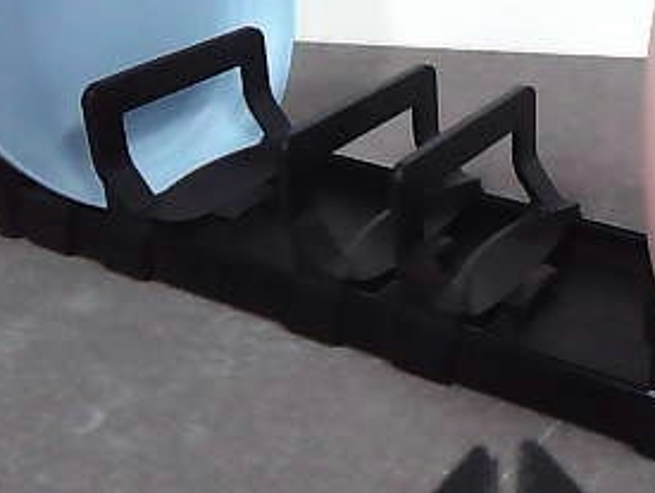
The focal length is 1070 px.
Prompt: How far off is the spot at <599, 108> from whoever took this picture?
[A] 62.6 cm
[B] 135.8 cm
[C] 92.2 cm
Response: A

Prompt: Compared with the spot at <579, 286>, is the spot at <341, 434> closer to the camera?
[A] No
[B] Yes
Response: B

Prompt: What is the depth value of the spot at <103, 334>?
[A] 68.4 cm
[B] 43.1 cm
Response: B

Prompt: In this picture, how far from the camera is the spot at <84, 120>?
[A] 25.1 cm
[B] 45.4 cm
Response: B

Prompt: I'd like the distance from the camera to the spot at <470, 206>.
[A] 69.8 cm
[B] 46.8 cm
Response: B

